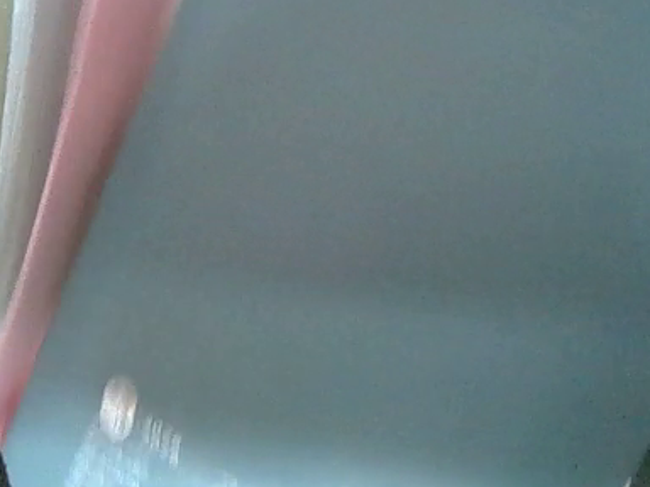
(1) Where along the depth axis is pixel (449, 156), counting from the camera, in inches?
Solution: It's roughly 3.6 inches from the lens.
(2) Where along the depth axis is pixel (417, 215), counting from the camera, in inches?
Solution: It's roughly 3.7 inches from the lens.
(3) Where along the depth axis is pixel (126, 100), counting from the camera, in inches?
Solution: It's roughly 4.6 inches from the lens.
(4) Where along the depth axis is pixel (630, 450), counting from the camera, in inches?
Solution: It's roughly 3.5 inches from the lens.
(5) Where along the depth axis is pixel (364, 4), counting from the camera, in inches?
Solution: It's roughly 3.7 inches from the lens.
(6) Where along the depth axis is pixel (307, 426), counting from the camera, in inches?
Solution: It's roughly 4.0 inches from the lens.
